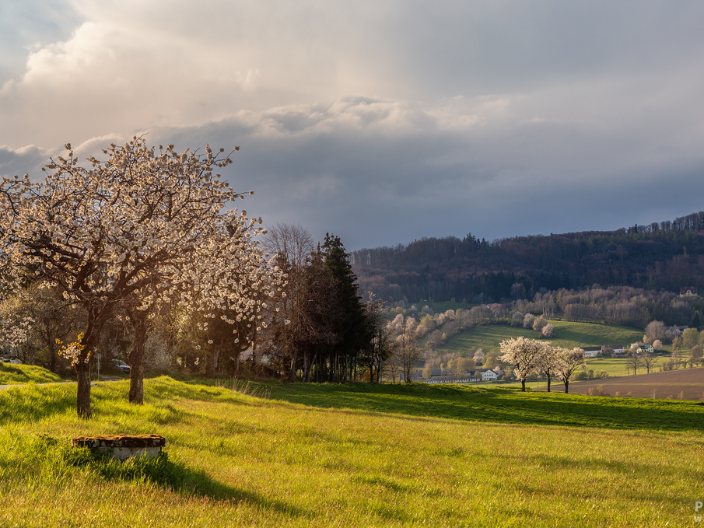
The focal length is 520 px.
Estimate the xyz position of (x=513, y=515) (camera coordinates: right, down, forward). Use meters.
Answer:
(2.55, 3.99, 8.26)

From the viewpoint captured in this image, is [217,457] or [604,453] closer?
[217,457]

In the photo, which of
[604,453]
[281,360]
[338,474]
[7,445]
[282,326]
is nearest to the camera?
[7,445]

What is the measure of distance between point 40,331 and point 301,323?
25.0 m

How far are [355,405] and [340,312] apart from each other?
20.7m

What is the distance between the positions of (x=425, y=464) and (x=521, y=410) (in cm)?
3958

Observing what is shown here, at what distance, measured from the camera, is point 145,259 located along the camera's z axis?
49.1 feet

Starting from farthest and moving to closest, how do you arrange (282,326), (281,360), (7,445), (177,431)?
1. (281,360)
2. (282,326)
3. (177,431)
4. (7,445)

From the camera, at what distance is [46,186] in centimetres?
1594

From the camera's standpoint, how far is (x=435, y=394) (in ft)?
209

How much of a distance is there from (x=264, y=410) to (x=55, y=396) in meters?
9.75

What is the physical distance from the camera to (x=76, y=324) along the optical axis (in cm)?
5041

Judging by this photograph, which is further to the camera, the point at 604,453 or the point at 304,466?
the point at 604,453

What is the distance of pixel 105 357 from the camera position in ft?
214

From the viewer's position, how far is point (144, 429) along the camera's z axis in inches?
521

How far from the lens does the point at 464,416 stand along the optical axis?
3899 cm

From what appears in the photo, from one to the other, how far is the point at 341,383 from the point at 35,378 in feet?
103

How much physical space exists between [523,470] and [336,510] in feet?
25.2

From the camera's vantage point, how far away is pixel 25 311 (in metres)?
47.4

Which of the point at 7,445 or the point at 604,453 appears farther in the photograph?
the point at 604,453

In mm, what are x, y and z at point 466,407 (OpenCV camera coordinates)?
(10474, 13229, 47920)

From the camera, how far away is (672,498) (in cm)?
1114

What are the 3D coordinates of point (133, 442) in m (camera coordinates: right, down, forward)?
(-3.57, 2.91, 8.46)
